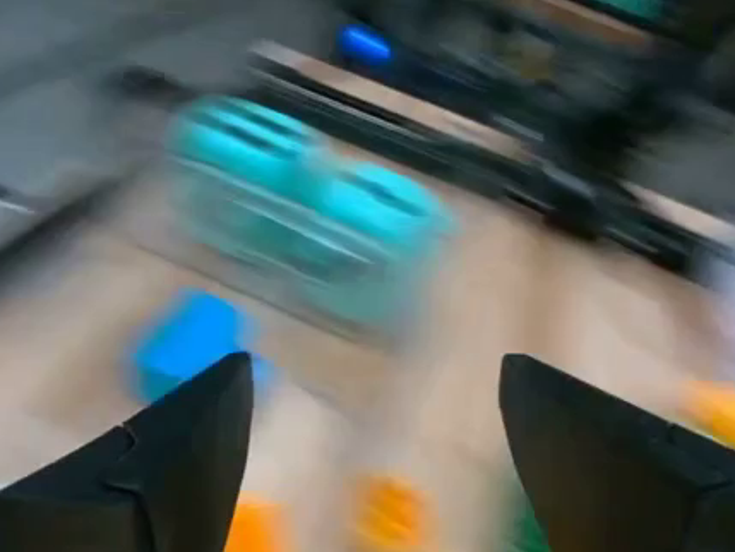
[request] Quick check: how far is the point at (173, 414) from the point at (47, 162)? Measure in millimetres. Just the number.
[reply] 2041
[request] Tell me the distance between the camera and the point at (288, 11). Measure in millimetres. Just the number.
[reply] 3512
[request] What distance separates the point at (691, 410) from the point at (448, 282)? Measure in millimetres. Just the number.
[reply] 200
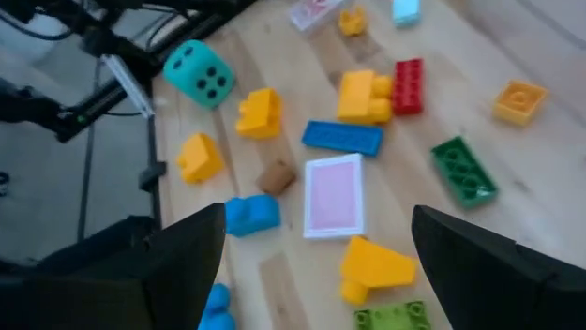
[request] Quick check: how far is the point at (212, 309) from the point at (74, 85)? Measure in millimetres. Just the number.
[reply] 3600
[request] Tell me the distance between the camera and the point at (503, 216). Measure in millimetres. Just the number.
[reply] 272
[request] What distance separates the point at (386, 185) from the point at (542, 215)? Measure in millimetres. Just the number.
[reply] 135
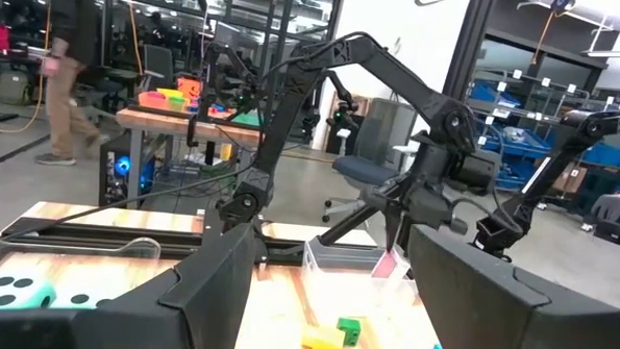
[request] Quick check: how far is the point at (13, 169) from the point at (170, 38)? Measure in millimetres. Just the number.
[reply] 2275
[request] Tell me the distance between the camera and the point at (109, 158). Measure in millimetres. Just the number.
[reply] 2195
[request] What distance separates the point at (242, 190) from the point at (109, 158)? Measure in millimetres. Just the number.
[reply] 1997
